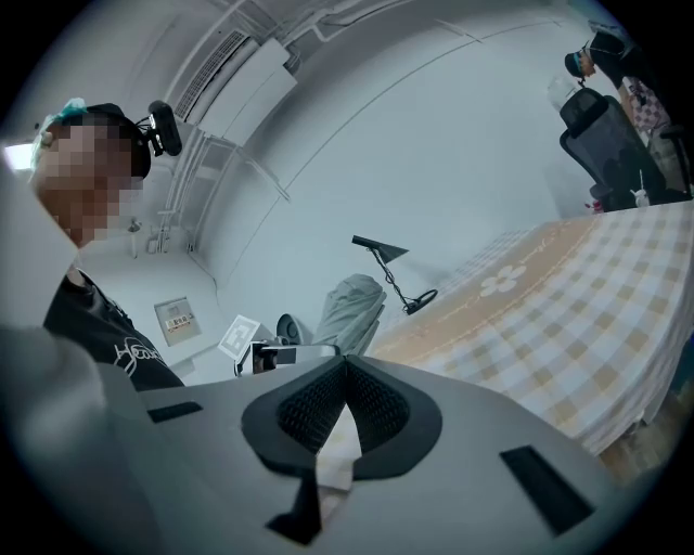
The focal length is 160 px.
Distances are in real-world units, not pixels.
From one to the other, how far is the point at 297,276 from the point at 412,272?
3.247 feet

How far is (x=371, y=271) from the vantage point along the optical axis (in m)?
1.215

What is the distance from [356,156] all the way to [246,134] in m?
1.207

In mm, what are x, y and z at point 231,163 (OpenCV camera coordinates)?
(-1403, -1377, 1532)

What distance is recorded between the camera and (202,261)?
6.969 feet

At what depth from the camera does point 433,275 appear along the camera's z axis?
41.30 inches

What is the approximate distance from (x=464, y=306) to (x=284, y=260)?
1447mm

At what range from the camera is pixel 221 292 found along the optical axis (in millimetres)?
2049

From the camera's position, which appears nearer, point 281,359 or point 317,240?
point 281,359

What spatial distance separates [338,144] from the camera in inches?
44.96

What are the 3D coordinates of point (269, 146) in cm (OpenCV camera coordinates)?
(-81.0, -136.1, 138.0)

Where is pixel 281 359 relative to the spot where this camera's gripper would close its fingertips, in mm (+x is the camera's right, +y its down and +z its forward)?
(-75, 54, 81)

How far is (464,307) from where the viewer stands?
0.495m

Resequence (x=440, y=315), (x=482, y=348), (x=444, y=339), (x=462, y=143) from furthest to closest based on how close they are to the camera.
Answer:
1. (x=462, y=143)
2. (x=440, y=315)
3. (x=444, y=339)
4. (x=482, y=348)

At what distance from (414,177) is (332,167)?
65.3 cm

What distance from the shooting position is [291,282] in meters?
1.519

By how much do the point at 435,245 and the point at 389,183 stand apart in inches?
21.25

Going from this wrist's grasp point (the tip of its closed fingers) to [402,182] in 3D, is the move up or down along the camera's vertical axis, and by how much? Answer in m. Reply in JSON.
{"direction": "up", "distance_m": 0.704}

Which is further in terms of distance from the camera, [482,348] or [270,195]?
[270,195]

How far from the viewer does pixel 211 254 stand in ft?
6.609

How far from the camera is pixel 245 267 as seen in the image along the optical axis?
1.751 meters

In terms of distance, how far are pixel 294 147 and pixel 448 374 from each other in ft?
6.175

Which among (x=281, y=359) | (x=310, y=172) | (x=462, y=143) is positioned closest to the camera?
(x=281, y=359)

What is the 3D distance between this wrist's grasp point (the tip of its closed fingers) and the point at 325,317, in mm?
120

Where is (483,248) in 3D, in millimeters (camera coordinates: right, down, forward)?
(859, -167, 847)

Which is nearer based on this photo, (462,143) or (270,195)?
(462,143)

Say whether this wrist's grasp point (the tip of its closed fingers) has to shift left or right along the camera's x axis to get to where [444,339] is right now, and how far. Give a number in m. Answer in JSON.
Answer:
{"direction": "right", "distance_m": 0.300}
